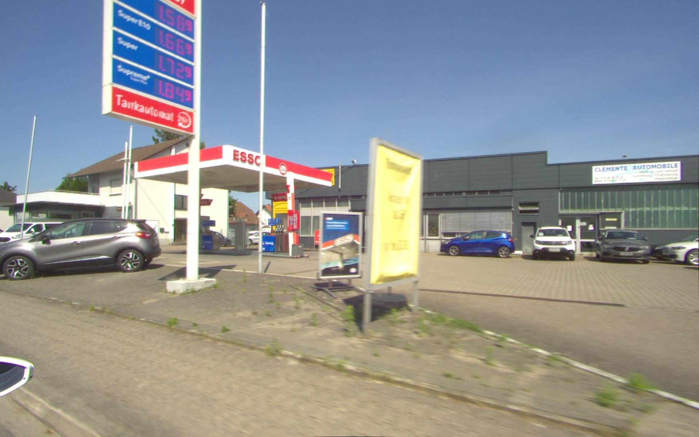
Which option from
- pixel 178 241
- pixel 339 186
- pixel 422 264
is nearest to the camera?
pixel 422 264

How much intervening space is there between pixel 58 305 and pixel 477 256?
59.9 feet

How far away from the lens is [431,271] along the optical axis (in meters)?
11.9

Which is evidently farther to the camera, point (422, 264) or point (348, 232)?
point (348, 232)

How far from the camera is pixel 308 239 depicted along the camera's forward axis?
92.6 ft

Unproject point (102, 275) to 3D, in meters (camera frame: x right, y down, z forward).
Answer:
(-6.59, 1.29, 9.50)

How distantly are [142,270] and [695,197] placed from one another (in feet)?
85.8

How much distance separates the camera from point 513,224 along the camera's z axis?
22.4 meters

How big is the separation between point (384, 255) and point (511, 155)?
2107 centimetres

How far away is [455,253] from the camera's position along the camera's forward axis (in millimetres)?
19926

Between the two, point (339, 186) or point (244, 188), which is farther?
point (339, 186)

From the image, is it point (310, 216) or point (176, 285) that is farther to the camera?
point (310, 216)

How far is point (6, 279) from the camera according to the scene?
9.26 m

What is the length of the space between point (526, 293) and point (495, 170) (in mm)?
16647

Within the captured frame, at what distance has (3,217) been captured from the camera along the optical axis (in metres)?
48.7

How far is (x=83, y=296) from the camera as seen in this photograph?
22.6 feet

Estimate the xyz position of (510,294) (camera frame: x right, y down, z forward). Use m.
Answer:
(3.47, 1.44, 7.71)

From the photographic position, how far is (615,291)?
313 inches

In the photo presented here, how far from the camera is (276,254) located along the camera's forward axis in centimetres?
1816

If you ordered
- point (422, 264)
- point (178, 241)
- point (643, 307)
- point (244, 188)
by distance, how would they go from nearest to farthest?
point (422, 264) → point (643, 307) → point (244, 188) → point (178, 241)

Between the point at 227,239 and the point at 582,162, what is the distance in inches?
1185

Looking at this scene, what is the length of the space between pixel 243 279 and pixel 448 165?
18.8 meters

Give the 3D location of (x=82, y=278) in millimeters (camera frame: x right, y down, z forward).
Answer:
(-6818, 1301, 9093)
